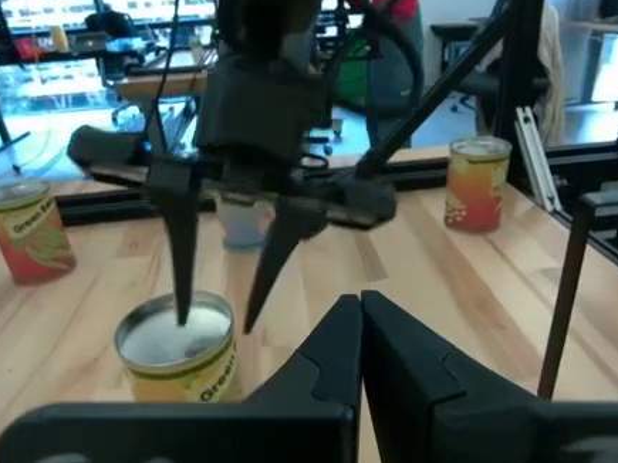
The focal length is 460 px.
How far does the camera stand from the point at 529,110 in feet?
2.03

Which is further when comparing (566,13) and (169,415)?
(566,13)

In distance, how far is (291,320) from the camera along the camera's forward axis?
419mm

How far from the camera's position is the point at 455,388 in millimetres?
61

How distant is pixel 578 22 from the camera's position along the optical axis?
10.521 feet

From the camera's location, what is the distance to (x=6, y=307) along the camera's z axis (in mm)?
465

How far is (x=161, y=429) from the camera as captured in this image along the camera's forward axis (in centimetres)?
3.5

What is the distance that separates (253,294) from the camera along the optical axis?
267 millimetres

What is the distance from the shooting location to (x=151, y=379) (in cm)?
24.2

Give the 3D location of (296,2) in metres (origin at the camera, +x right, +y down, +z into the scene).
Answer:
(-0.006, -0.109, 0.217)

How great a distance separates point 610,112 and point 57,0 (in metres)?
4.20

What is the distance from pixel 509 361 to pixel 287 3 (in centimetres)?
30.0

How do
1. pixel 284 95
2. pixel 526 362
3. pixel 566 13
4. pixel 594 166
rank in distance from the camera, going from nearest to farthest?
1. pixel 284 95
2. pixel 526 362
3. pixel 594 166
4. pixel 566 13

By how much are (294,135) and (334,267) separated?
289mm

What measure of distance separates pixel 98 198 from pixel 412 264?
1.503 ft

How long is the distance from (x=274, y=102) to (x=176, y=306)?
12.4 centimetres

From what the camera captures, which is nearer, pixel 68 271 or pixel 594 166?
pixel 68 271

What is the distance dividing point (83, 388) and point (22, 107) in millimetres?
4258

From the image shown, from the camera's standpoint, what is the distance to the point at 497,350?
366 mm

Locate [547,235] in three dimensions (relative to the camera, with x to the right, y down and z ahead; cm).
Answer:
(27.4, 0.4, 52.2)

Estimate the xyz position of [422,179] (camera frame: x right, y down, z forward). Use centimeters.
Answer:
(16.4, -7.5, 66.2)

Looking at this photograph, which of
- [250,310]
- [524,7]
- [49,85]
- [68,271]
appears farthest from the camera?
[49,85]

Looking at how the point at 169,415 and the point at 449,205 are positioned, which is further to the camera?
the point at 449,205
